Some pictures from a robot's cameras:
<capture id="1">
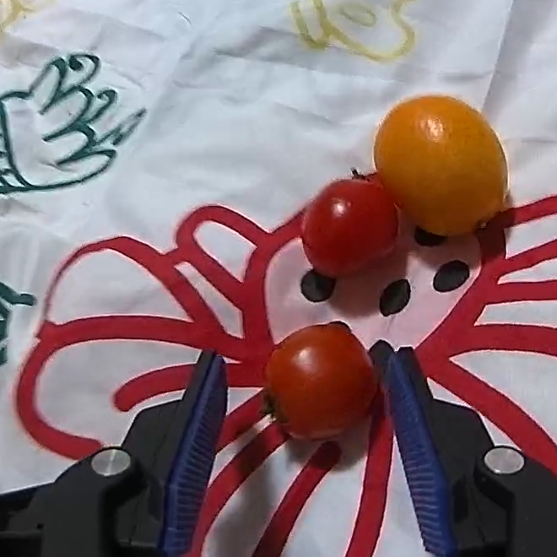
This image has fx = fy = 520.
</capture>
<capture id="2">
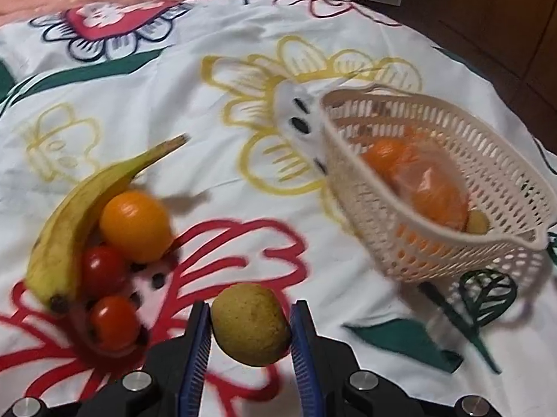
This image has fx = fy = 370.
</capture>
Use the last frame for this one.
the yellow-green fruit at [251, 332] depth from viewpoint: 11.0 centimeters
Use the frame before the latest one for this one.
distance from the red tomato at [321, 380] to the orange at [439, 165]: 6.7 centimeters
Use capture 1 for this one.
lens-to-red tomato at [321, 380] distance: 11.6 centimeters
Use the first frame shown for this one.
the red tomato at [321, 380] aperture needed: 2.6 centimeters
